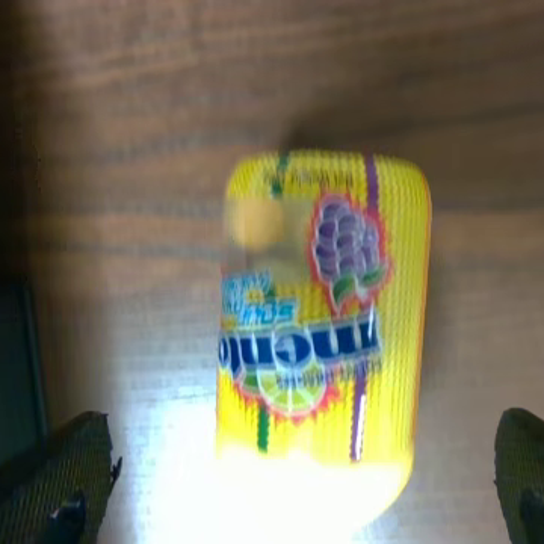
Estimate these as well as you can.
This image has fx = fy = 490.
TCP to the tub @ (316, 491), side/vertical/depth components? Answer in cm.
right by 1 / down by 3 / forward by 1
